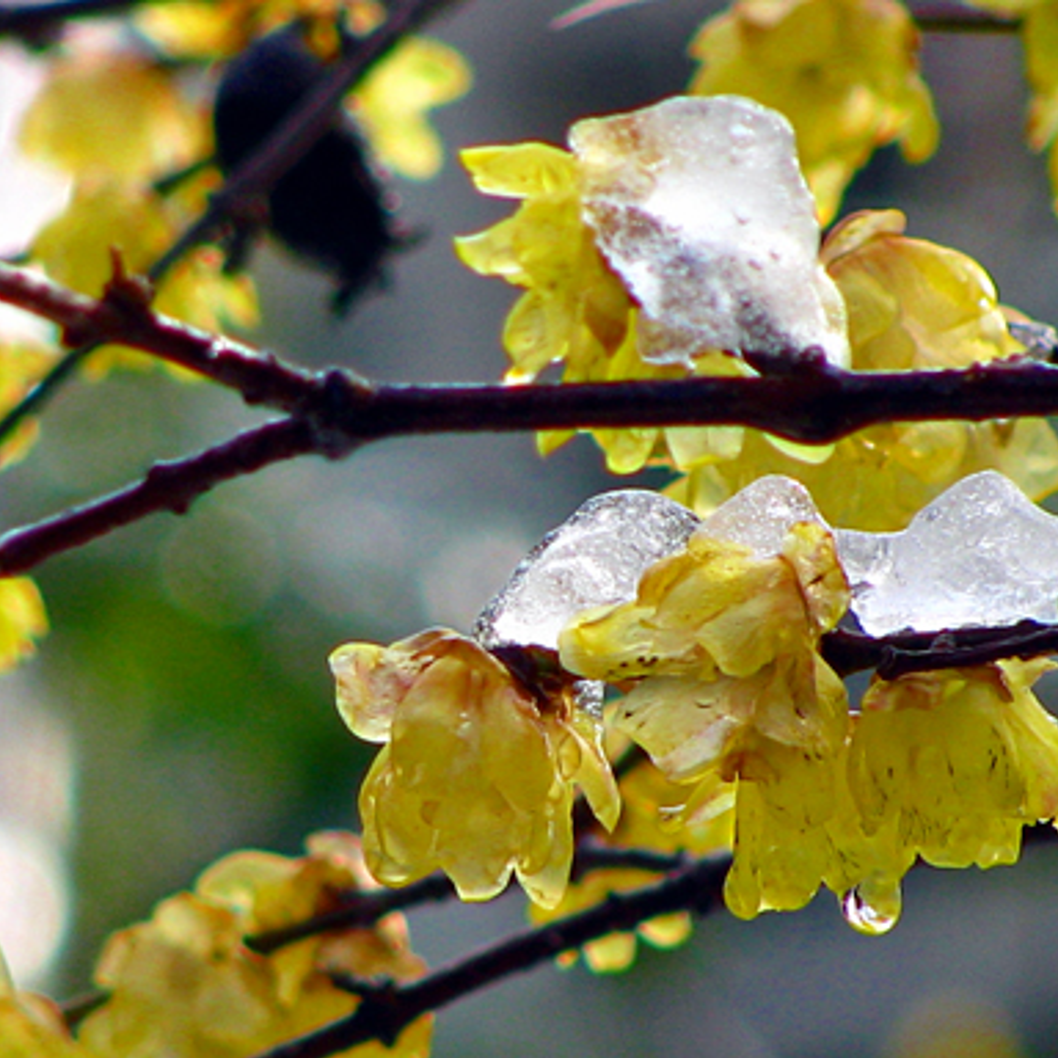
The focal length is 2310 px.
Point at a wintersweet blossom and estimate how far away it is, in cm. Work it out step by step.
Position in the image: (739, 706)
Endpoints: (687, 546), (808, 899)
Size in pixels = √((808 - 687)² + (899 - 546)²) = 373 px
True size ≈ 2.6 cm
Distance from the camera = focal length × true size / size in pixels = 2310 × 2.6 / 373 = 16.1 cm
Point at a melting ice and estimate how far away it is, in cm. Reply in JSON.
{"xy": [885, 571], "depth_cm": 17.2}
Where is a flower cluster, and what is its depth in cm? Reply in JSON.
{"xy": [877, 334], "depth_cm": 18.3}
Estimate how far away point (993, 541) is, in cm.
16.8
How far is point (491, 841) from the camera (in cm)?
17.2
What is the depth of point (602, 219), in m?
0.179
